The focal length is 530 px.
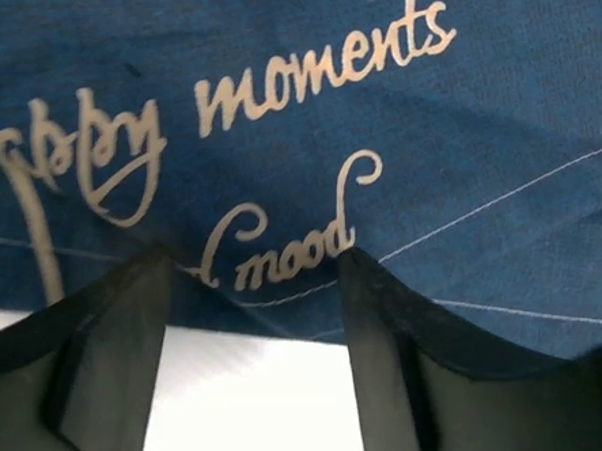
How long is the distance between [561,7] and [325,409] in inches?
6.28

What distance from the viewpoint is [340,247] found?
159 mm

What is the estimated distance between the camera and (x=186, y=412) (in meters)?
0.17

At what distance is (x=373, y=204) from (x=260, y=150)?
4.0 cm

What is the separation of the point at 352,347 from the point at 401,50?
0.09 meters

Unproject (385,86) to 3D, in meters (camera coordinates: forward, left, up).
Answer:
(0.167, -0.026, 0.044)

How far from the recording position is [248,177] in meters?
0.15

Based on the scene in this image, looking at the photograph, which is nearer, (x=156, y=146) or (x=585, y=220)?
(x=156, y=146)

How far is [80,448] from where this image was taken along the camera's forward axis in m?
0.09

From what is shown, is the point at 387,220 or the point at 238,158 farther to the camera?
the point at 387,220

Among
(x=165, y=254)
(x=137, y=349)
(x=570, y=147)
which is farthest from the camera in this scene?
(x=570, y=147)

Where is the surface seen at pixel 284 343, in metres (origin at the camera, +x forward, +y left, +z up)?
(0.175, 0.005, -0.038)

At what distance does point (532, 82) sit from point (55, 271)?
0.544 feet

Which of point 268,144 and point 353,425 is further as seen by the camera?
point 353,425

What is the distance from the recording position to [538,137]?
0.608 feet

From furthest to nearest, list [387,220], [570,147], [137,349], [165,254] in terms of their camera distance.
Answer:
1. [570,147]
2. [387,220]
3. [165,254]
4. [137,349]

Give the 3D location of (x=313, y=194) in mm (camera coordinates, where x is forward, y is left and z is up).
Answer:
(155, -3, 9)

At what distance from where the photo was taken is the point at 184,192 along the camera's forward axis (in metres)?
0.14

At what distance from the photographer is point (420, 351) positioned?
77 mm

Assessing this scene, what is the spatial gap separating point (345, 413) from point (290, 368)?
2.6 centimetres

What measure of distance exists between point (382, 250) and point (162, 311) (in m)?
0.07

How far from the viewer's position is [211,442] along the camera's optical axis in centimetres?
17.0

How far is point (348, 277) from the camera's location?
13.8 cm
